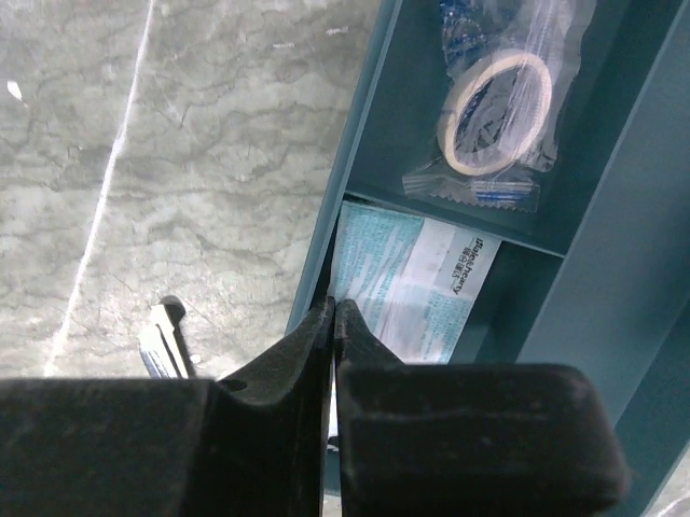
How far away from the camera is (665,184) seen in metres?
0.153

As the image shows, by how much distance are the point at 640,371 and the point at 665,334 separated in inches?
0.71

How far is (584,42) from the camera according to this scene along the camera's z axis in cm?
13.3

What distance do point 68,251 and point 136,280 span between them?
2.5cm

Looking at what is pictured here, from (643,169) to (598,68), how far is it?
1.64 inches

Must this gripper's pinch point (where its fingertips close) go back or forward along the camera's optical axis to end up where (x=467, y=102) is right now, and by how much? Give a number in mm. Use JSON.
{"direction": "back", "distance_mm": 25}

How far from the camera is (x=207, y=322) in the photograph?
6.31 inches

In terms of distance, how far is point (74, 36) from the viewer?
129 mm

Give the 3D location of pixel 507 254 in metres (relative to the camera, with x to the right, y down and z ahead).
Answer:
(0.056, 0.000, 0.153)

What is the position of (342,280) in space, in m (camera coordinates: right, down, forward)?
(-0.004, 0.009, 0.144)

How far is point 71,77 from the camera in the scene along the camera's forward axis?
0.133 metres

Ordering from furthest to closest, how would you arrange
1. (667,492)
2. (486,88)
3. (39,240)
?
1. (667,492)
2. (39,240)
3. (486,88)

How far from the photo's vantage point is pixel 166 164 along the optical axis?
14.2 centimetres

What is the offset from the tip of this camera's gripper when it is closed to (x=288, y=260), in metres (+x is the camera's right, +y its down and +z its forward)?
(-0.020, -0.015, 0.005)

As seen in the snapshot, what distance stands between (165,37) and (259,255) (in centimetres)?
7.6

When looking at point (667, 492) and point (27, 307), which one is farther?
point (667, 492)

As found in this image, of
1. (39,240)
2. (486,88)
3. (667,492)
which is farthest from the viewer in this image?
(667,492)

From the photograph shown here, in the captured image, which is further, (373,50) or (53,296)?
(53,296)

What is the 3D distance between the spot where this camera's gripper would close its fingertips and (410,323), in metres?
0.025

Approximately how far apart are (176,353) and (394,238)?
0.095 m

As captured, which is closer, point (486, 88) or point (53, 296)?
point (486, 88)

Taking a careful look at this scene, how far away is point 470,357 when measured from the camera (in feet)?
0.541

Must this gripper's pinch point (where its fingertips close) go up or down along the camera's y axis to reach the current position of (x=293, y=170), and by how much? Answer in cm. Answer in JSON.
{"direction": "up", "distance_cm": 4.6}

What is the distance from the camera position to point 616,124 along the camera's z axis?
126 mm

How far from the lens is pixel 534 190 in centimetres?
14.1

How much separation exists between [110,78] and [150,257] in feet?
0.198

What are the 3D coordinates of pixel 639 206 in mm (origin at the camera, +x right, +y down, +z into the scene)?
(106, -18, 155)
